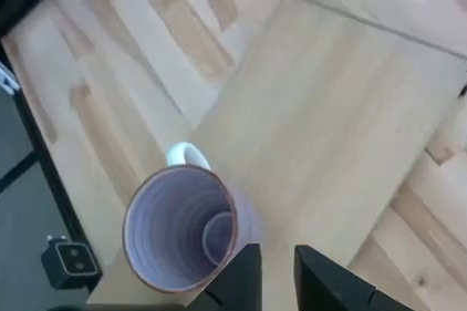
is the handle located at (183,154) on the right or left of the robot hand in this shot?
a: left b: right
a
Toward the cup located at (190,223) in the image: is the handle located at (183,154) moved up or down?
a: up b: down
b
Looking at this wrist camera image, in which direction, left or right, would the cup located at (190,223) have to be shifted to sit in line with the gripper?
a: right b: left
a
